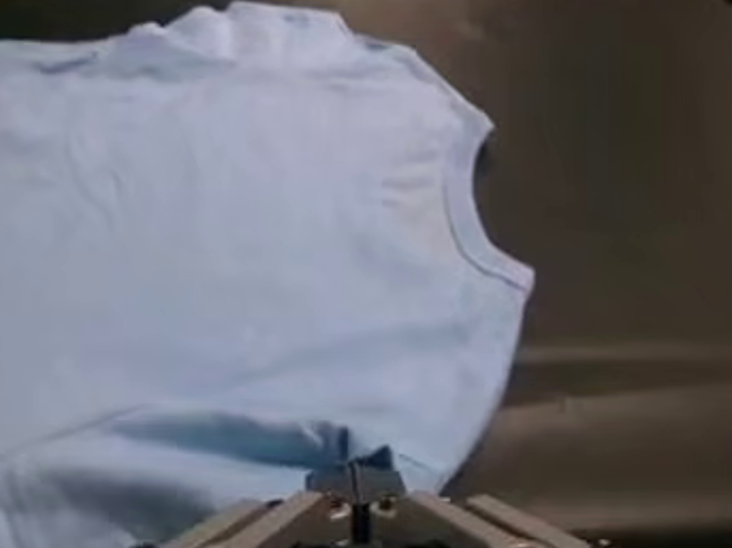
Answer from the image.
Prompt: How far do you reckon pixel (658, 538) is from pixel (508, 267)? (Unit: mm) Answer in JSON.
Response: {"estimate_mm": 150}

Prompt: Which one is closer up, pixel (348, 94) or pixel (508, 267)? Answer in JSON.
Response: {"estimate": "pixel (508, 267)"}

Prompt: I'd like the distance from the camera to pixel (634, 355). (Unit: mm) Answer in JSON.
Response: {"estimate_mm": 327}

Prompt: How far is pixel (427, 453) from me, looking through this camera? (Unit: mm) Answer in JSON.
Response: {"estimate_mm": 272}

